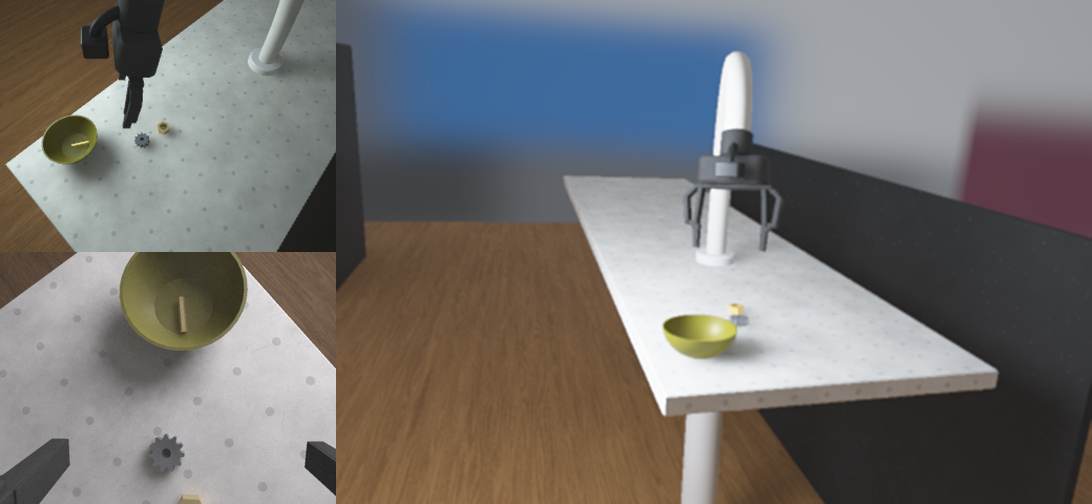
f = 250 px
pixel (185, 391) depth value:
9.8 inches.
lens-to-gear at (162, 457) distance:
9.0 inches.
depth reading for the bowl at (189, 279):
10.2 inches.
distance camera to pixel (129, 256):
10.8 inches.
